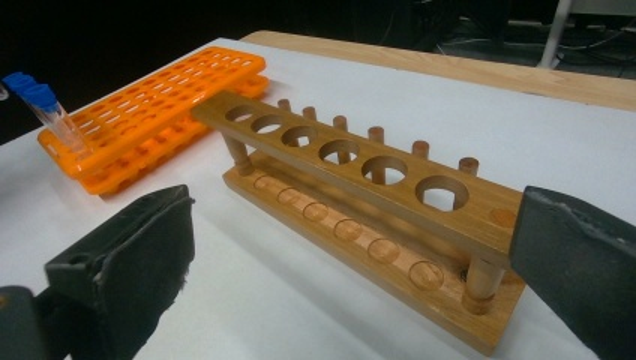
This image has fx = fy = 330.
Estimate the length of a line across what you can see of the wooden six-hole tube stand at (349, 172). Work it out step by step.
True size ~ 23.4 cm
Edges: (228, 93), (523, 286)
Size in pixels = sqrt((523 - 228)**2 + (286 - 93)**2) = 353 px
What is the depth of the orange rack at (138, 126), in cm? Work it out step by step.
True size ~ 23.6 cm
Edges: (63, 170), (263, 60)
Size in pixels = sqrt((263 - 63)**2 + (170 - 60)**2) = 228 px
Depth = focal length * true size / size in pixels = 330 * 23.6 / 228 = 34.2 cm
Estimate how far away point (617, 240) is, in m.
0.061
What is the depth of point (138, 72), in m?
1.072
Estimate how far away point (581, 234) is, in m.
0.066
